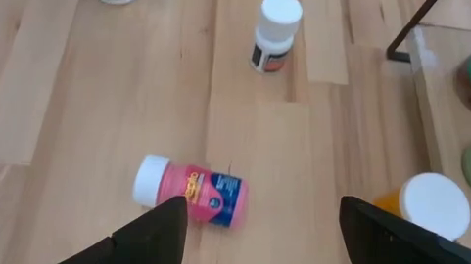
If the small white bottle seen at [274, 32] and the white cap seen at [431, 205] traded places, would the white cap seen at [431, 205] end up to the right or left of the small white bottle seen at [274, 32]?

left

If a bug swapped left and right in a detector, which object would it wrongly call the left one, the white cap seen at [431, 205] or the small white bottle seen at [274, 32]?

the white cap

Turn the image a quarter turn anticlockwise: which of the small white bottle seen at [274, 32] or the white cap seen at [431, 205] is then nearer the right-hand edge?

the white cap

